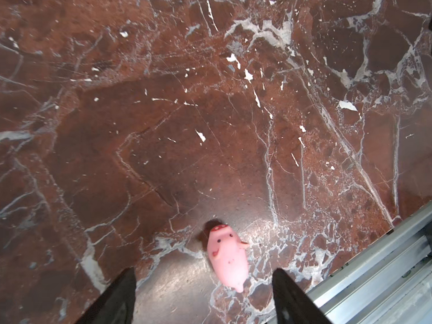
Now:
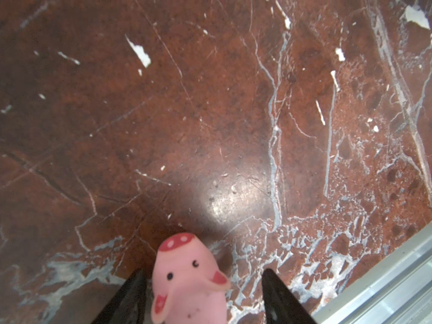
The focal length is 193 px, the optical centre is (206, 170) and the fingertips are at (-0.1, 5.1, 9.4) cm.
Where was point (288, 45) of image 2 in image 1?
[272, 126]
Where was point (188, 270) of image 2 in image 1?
[227, 238]
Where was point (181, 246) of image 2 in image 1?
[222, 228]
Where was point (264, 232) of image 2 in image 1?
[267, 229]
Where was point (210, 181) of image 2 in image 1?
[235, 197]
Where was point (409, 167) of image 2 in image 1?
[361, 192]
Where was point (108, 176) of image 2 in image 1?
[185, 193]
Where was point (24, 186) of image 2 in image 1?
[149, 197]
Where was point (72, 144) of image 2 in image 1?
[170, 177]
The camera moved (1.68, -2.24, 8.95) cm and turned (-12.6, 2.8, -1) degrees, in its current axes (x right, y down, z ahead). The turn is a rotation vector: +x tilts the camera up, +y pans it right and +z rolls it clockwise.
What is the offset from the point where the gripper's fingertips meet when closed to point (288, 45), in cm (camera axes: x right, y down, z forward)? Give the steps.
Same point in image 1: (272, 126)
Lens distortion: small
With the camera's turn undone = (272, 126) rotated by (12.6, -2.8, 1) degrees = (267, 81)
Disparity in y = 81 - 45 = 36 px
Pixels from centre = 81 - 170 = -89 px
Depth = (focal length * move down - pixels from centre * move ahead) / disparity = (193 * (-2.24) - (-89) * 8.95) / 36 = (-432.32 - (-796.55)) / 36 = 364.23 / 36 = 10.1 cm
Right of the camera ~ 4.3 cm
Down from the camera ~ -6.2 cm
From the fingertips = (right, down, depth) - fingertips = (4.3, -6.2, 10.1) - (-0.1, 5.1, 9.4) = (4.4, -11.3, 0.7) cm
Is that point where the fingertips would close? no
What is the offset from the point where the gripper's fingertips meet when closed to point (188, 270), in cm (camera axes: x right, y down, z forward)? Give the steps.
Same point in image 1: (227, 238)
Lens distortion: small
With the camera's turn undone = (227, 238) rotated by (12.6, -2.8, 1) degrees = (216, 193)
Disparity in y = 193 - 270 = -77 px
Pixels from centre = 193 - 170 = 23 px
Depth = (focal length * move down - pixels from centre * move ahead) / disparity = (193 * (-2.24) - 23 * 8.95) / (-77) = (-432.32 - 205.85) / (-77) = -638.17 / (-77) = 8.3 cm
Right of the camera ~ -0.8 cm
Down from the camera ~ 4.0 cm
From the fingertips = (right, down, depth) - fingertips = (-0.8, 4.0, 8.3) - (-0.1, 5.1, 9.4) = (-0.7, -1.1, -1.1) cm
Is that point where the fingertips would close? maybe
